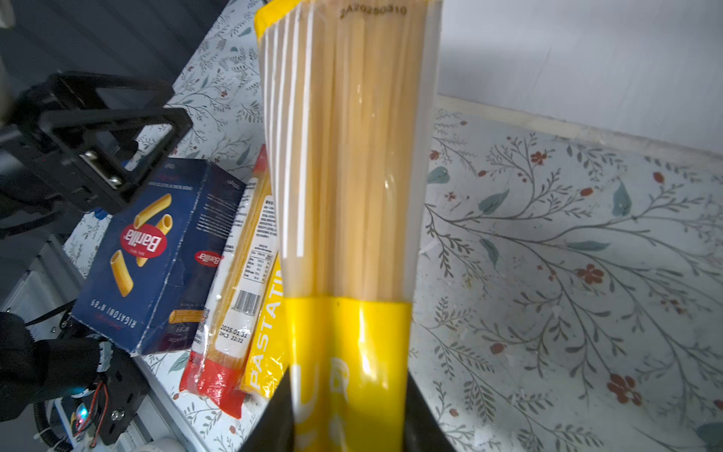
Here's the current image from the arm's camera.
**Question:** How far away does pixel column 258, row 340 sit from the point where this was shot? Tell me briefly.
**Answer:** It's about 247 millimeters away.

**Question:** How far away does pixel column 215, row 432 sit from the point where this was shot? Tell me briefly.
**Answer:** It's about 266 millimeters away.

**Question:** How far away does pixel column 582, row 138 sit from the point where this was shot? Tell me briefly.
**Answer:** It's about 187 millimeters away.

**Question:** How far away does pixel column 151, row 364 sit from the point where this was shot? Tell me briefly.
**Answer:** It's about 319 millimeters away.

